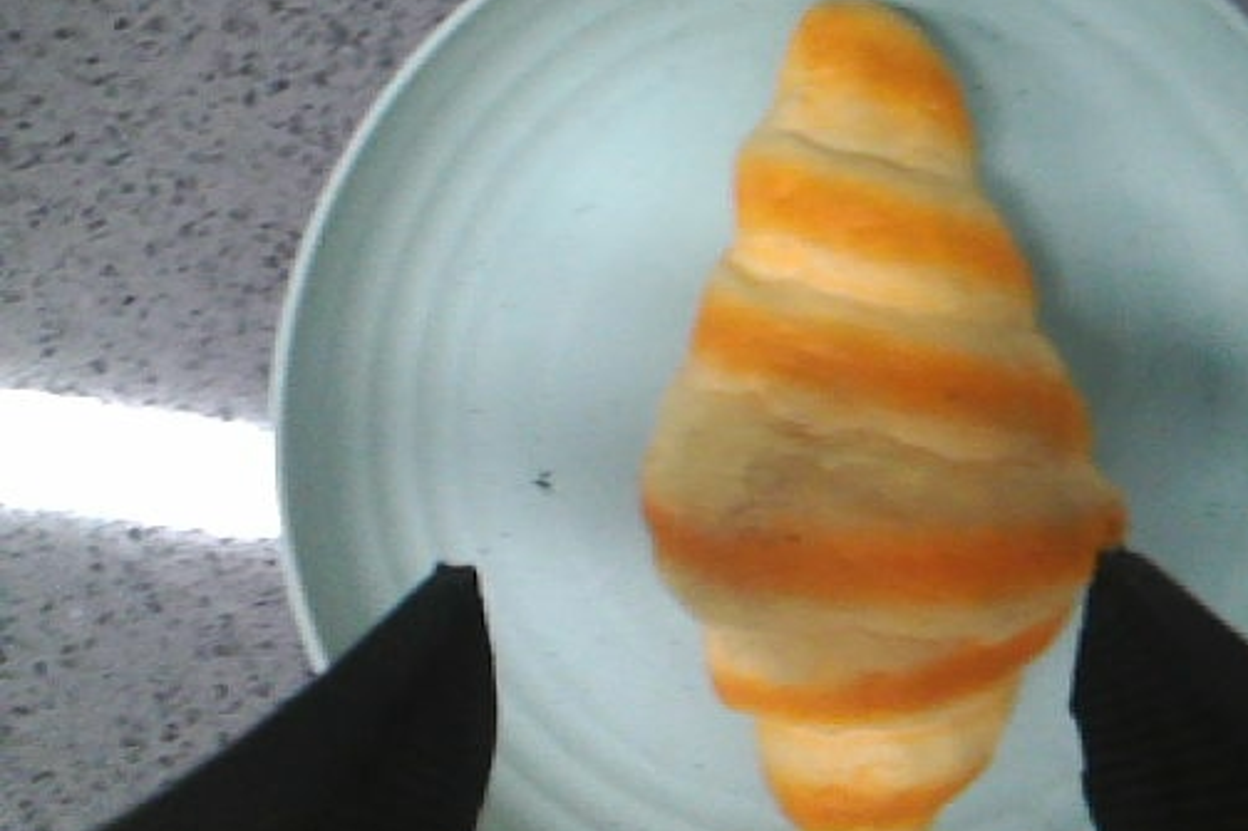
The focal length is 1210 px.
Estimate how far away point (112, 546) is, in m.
0.218
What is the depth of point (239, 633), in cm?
22.1
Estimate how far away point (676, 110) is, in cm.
22.7
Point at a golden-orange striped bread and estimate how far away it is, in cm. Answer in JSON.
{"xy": [879, 507], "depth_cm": 18.8}
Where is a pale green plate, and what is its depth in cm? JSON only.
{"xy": [522, 224], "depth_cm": 22.3}
